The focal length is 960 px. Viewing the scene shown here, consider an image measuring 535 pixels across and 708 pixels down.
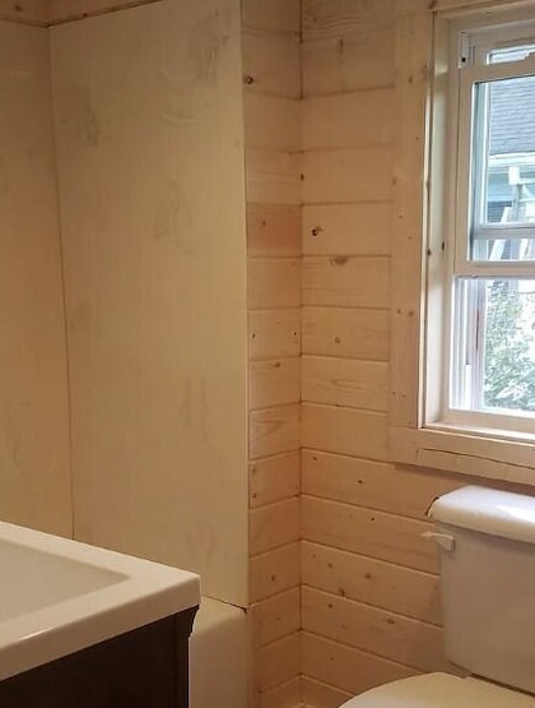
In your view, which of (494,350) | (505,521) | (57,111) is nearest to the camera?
(505,521)

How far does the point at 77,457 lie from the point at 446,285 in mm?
1327

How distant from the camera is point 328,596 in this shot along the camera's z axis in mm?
2715

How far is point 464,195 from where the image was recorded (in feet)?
7.86

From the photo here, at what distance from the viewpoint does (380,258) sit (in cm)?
250

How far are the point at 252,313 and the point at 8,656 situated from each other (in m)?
1.47

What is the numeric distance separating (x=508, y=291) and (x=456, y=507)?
588 mm

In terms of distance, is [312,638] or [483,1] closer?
[483,1]

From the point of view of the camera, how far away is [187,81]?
102 inches

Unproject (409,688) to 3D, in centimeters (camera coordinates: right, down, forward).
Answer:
(30, 72, 201)

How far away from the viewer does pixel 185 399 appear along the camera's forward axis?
107 inches

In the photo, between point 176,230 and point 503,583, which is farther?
point 176,230

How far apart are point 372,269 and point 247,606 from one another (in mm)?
984

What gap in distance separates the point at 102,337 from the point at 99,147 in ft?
1.81

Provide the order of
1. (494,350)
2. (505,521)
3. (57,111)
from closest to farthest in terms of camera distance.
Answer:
(505,521) < (494,350) < (57,111)

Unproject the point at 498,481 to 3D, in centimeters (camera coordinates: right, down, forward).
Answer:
(56, 31, 229)

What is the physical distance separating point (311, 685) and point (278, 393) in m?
0.89

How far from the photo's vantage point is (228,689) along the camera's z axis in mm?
2605

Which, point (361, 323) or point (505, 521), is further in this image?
point (361, 323)

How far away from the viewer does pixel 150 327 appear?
2787 mm

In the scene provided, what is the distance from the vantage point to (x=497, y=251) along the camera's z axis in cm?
237

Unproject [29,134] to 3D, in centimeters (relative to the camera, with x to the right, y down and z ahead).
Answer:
(-70, -64, 292)

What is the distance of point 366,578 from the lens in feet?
8.57
